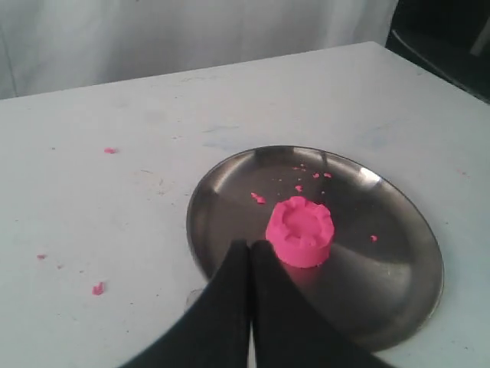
Input: Which side should I shove the round steel plate @ (x=377, y=289) from, left or right, so it slides out of the frame across the more distant side edge?
Output: right
Input: If you stood in front of the camera looking at it, would the round steel plate @ (x=377, y=289) be on your right?
Output: no
